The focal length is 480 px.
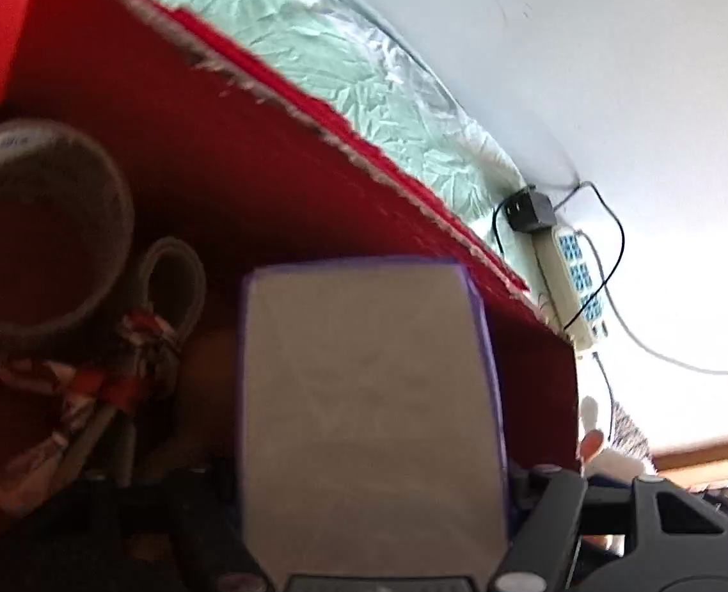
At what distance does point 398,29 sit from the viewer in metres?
0.448

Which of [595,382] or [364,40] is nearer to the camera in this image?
[364,40]

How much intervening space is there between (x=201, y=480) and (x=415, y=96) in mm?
433

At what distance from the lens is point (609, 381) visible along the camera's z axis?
588 millimetres

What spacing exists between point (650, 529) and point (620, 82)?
522 mm

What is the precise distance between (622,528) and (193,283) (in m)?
0.169

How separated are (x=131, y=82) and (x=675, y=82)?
1.769ft

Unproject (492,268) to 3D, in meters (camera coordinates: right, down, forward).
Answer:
(0.048, -0.011, 0.176)

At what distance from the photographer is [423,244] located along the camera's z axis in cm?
16.5

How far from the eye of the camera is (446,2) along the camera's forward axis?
0.414 metres

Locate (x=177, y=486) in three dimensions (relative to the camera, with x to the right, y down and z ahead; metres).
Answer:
(-0.039, 0.038, 0.087)

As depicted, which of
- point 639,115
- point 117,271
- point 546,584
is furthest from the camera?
point 639,115

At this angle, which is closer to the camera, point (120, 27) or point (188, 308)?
point (120, 27)

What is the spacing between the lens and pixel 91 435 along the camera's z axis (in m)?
0.123

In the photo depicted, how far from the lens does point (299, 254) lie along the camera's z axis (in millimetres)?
181

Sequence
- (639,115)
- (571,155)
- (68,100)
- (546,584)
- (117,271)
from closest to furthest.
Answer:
(546,584) → (68,100) → (117,271) → (639,115) → (571,155)

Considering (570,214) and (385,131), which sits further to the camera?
(570,214)

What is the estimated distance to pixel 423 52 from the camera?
0.466 metres

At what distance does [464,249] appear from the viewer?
0.166 meters

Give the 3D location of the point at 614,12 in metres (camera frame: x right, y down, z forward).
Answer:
(0.248, -0.294, 0.373)

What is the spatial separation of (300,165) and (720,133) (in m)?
0.569

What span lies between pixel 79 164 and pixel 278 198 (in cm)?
7.3

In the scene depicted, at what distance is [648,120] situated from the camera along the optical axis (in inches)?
18.27
